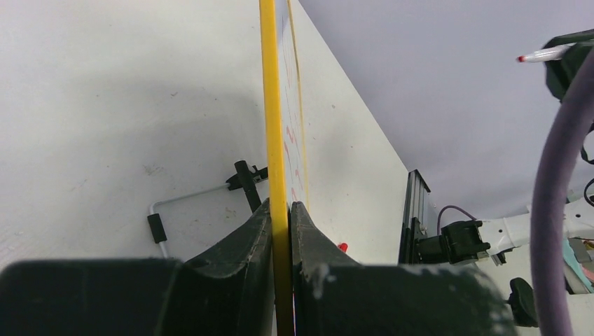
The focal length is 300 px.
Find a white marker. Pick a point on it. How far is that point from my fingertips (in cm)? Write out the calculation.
Where the fingertips would meet: at (284, 206), depth ~ 14.9 cm
White marker: at (551, 54), depth ~ 21.2 cm
Forward = object depth - fingertip depth = 21.2 - 14.9 = 6.3 cm
Right of the fingertips ~ 18.7 cm
Down from the fingertips ~ -10.0 cm
Straight-line distance = sqrt(forward**2 + right**2 + down**2) = sqrt(6.3**2 + 18.7**2 + (-10.0)**2) = 22.1 cm
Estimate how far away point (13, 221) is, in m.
0.208
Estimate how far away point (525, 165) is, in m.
0.813
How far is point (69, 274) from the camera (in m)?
0.033
